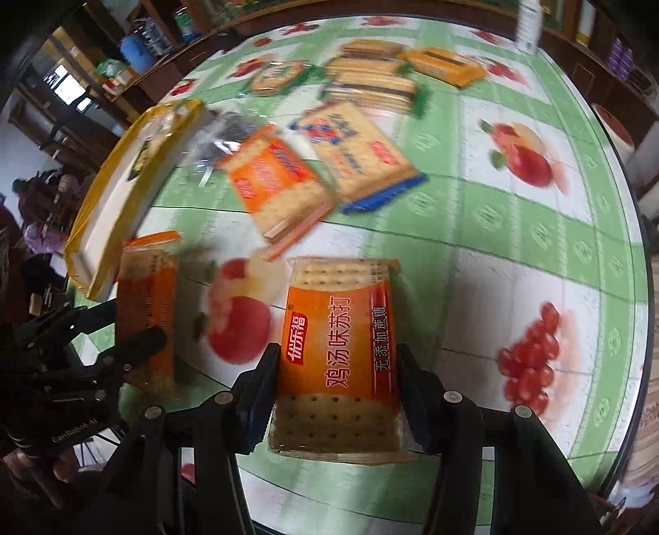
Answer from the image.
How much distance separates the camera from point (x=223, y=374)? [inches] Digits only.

6.2

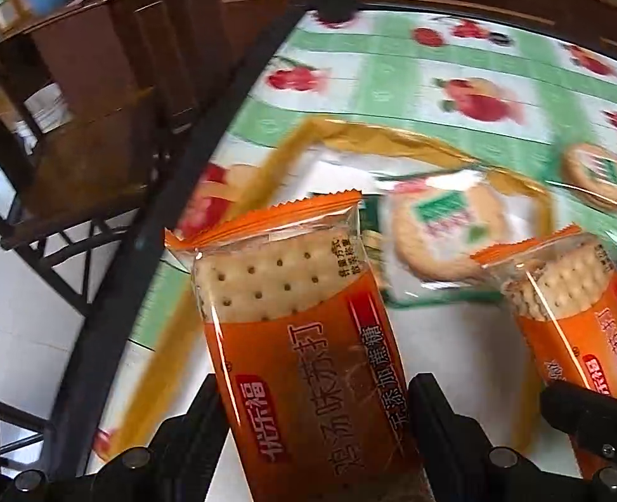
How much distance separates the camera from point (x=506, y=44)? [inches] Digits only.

16.6

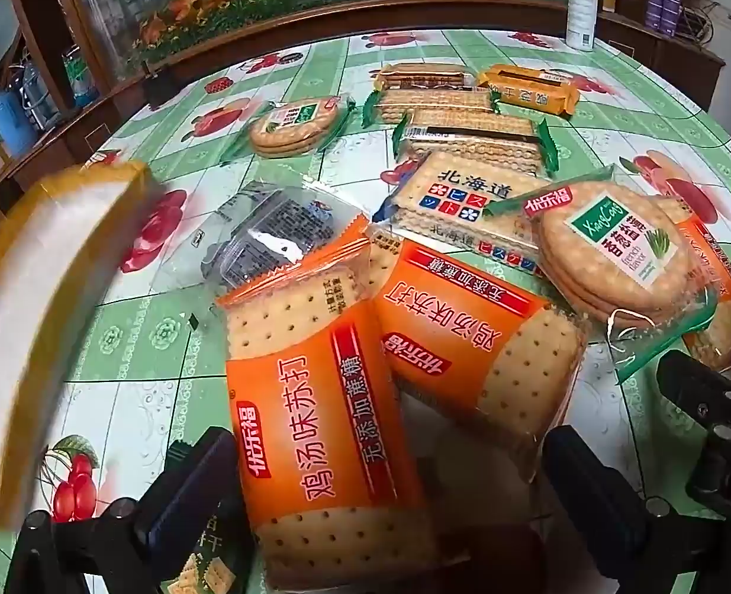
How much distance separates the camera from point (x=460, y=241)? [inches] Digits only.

6.1

